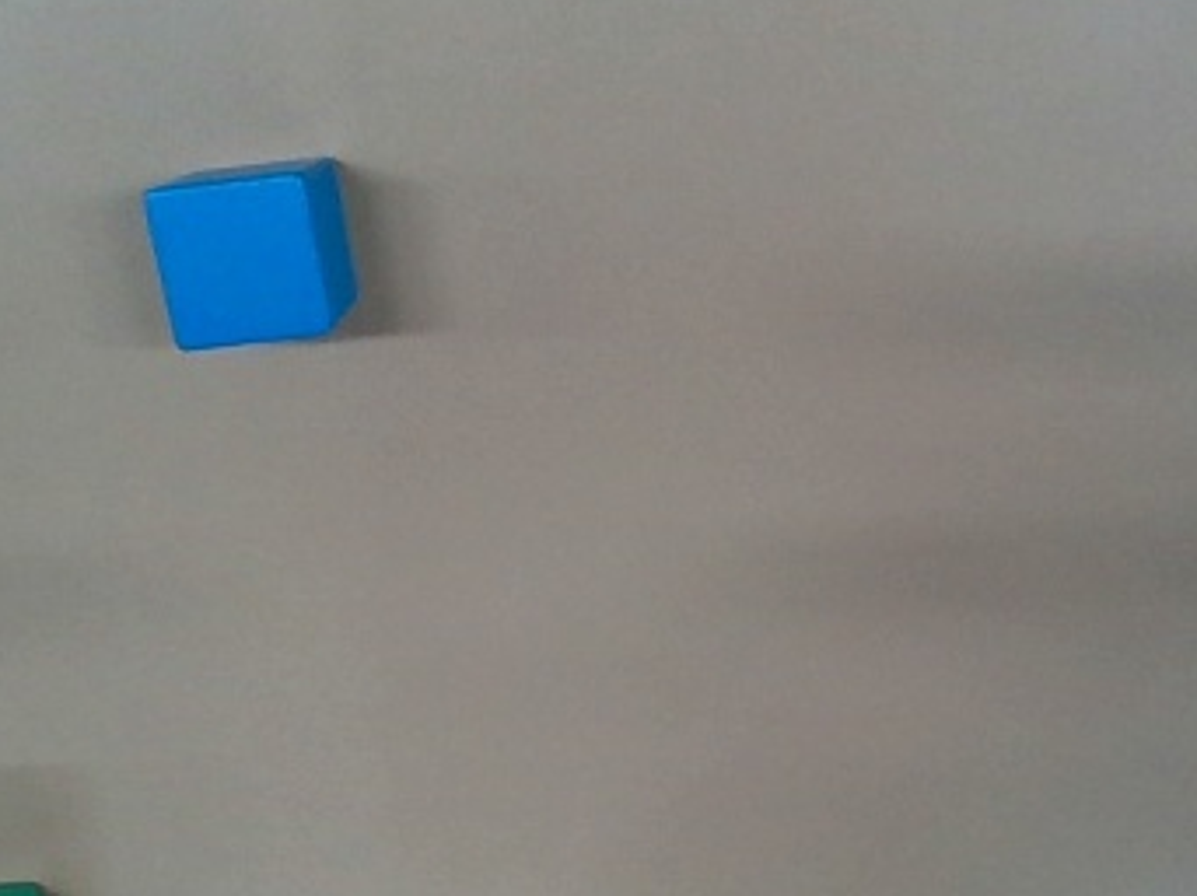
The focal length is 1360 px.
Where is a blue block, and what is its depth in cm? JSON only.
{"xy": [250, 239], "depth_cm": 40.1}
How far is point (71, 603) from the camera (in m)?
0.490
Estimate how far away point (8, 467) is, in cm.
47.1
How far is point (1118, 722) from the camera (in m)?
0.523
